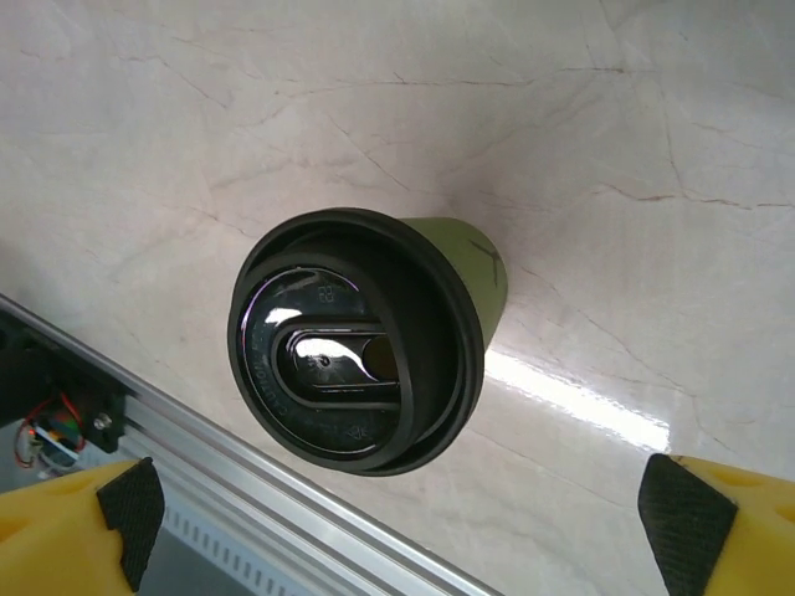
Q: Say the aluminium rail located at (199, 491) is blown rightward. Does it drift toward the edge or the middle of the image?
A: The middle
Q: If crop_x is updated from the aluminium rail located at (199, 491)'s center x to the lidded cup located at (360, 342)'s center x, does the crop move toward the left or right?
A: Right
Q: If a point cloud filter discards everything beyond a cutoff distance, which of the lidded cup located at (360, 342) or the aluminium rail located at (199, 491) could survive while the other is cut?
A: The lidded cup
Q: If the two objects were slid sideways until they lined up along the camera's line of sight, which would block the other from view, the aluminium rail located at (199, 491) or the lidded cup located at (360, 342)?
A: The lidded cup
